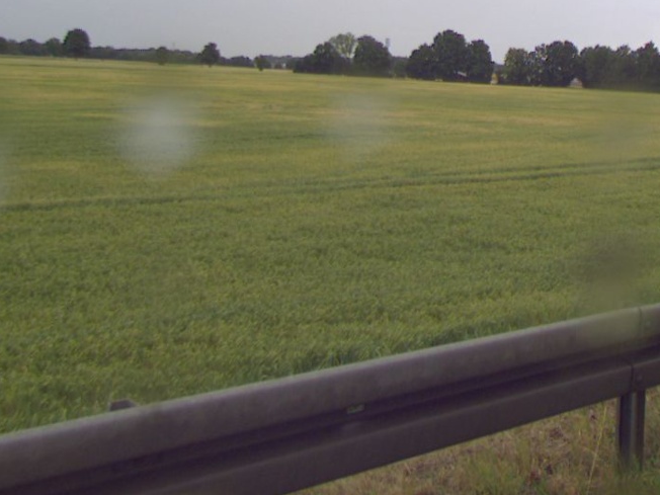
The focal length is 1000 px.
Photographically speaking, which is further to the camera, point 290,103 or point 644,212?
point 290,103

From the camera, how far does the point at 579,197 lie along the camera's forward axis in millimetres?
25060

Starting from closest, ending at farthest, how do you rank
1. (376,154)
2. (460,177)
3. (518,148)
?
(460,177) < (376,154) < (518,148)

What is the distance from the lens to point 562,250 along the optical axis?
17.1m

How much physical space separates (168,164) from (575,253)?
52.7 feet

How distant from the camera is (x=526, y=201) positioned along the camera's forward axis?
77.3 ft

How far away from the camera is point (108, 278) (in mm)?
13513

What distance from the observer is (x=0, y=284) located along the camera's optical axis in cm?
1295

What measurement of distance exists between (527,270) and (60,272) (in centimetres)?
643

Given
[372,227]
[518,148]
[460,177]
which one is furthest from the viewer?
[518,148]

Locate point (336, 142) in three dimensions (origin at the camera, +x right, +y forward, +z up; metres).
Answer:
(0.28, 41.32, 4.16)

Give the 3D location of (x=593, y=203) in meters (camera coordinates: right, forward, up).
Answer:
(6.37, 23.94, 0.98)

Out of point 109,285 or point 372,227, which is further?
point 372,227

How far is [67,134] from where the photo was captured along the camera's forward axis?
130 feet

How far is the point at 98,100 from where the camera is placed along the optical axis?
64146 millimetres

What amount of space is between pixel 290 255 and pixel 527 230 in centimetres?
561

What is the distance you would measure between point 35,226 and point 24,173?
8465 mm

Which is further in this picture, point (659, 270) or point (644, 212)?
point (644, 212)

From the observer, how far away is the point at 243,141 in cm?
3999

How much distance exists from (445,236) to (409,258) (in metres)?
2.40

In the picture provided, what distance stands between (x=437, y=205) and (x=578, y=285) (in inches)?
334

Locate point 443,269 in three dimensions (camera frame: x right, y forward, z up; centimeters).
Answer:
(169, 1493, -31)

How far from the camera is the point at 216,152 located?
34844mm
